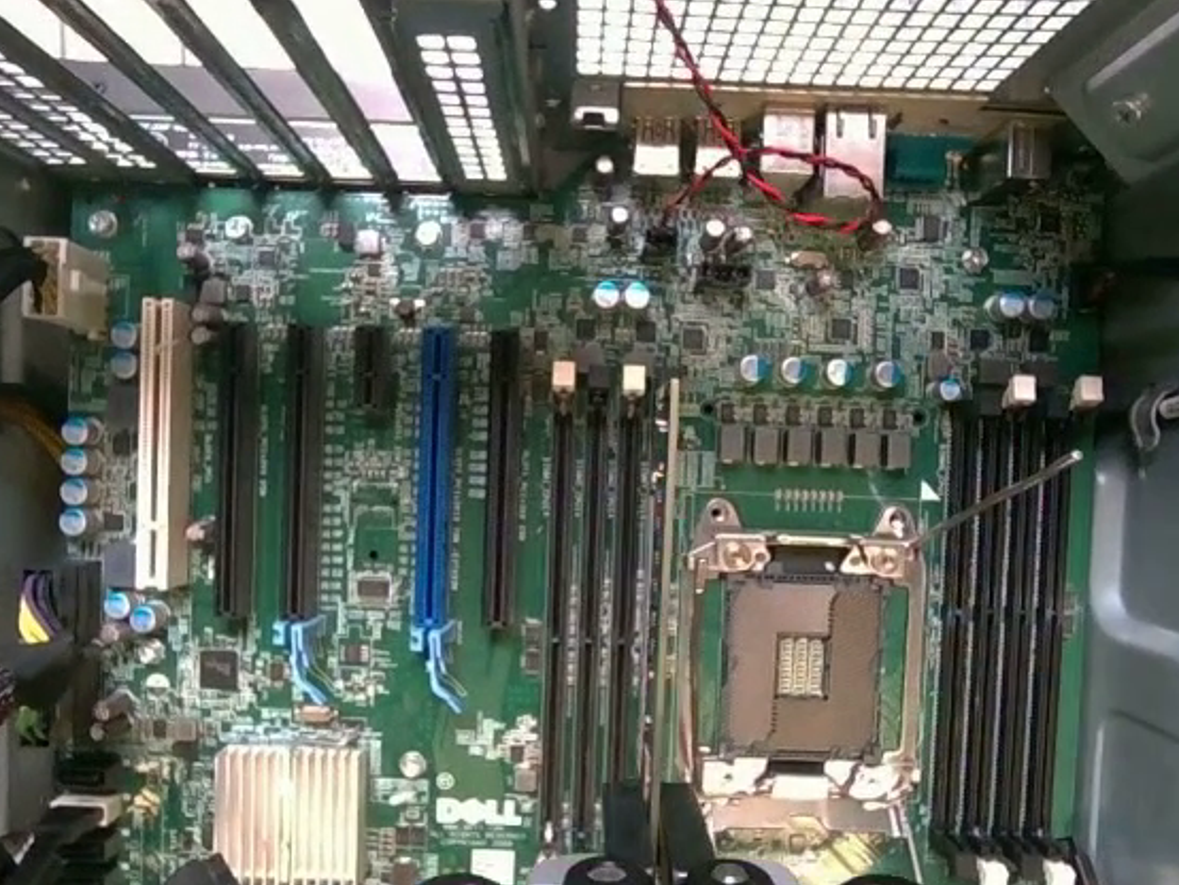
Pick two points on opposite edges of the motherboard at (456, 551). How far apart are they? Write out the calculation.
True size ≈ 30.9 cm
Edge pixels: (98, 563), (1085, 532)
Apparent size = √((1085 - 98)² + (563 - 532)²) = 987 px
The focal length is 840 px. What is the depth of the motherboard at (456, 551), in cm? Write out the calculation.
Depth = focal length · true size / apparent size = 840 · 30.9 / 987 = 26.3 cm
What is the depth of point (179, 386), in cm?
24.9
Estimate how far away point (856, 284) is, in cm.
26.2
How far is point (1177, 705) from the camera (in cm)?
22.8
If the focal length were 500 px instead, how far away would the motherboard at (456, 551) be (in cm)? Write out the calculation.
Depth = focal length · true size / apparent size = 500 · 30.9 / 987 = 15.7 cm
